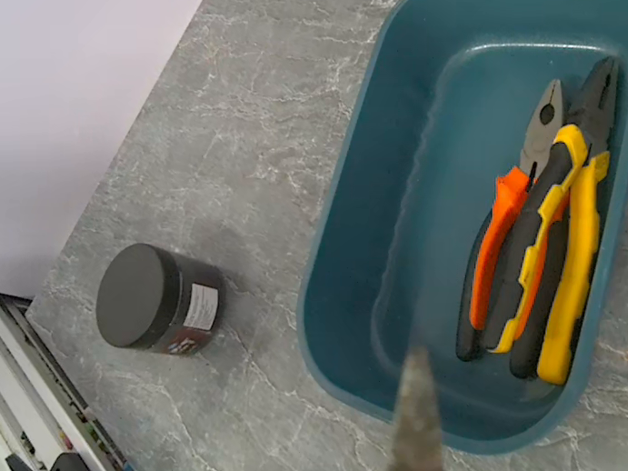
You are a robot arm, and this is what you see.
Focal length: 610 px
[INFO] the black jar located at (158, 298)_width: 3 inches
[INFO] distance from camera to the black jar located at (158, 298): 16 inches
